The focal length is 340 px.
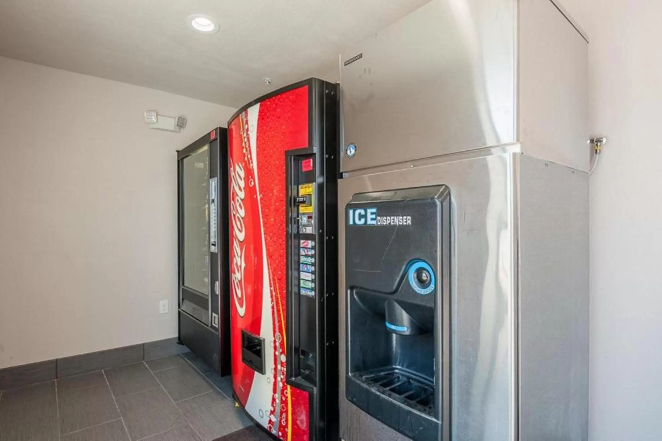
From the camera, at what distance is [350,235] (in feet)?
3.82

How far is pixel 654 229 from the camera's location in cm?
120

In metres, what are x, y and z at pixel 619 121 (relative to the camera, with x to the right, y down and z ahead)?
(1.08, -0.37, 1.28)

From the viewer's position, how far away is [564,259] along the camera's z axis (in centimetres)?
105

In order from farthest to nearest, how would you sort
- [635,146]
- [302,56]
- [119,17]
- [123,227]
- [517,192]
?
[123,227], [302,56], [119,17], [635,146], [517,192]

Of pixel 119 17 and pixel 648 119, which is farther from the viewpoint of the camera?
pixel 119 17

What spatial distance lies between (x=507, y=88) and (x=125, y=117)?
10.1 ft

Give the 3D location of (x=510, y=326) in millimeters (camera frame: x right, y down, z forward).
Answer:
(437, 258, 833)

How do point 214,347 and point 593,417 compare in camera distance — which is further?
point 214,347

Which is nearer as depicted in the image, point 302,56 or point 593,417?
point 593,417

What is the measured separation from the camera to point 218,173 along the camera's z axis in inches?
93.4

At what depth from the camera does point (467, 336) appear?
897 mm

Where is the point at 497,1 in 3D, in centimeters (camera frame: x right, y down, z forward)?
(43, -56, 87)

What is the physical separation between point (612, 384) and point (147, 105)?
3587 mm

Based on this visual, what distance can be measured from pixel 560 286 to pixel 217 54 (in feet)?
7.84

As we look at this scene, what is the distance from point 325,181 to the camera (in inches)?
58.4

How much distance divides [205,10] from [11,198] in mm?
2011

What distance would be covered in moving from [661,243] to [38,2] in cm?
300

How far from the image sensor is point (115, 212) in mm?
2889

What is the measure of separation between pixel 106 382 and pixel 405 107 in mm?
2923

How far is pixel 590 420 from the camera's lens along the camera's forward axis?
134cm

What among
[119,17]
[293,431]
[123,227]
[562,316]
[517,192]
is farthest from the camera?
[123,227]

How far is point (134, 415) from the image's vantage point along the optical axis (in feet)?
7.00
